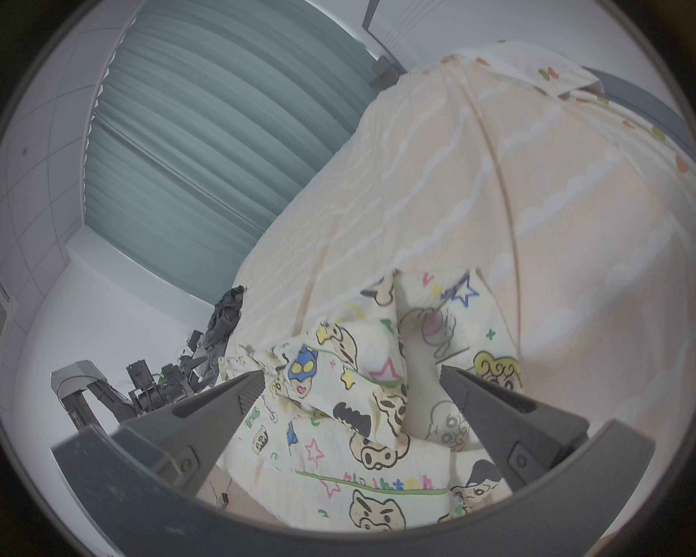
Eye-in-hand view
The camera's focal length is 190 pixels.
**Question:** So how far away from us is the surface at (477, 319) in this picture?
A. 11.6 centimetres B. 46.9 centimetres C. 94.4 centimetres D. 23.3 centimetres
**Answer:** A.

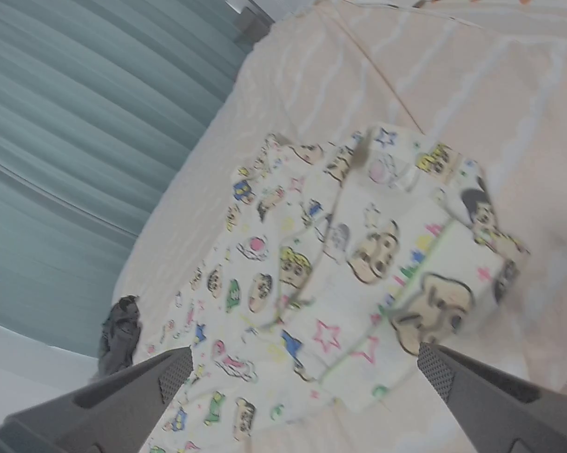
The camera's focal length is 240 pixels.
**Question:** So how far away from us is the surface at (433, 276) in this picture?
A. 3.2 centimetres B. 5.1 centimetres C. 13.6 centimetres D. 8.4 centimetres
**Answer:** C.

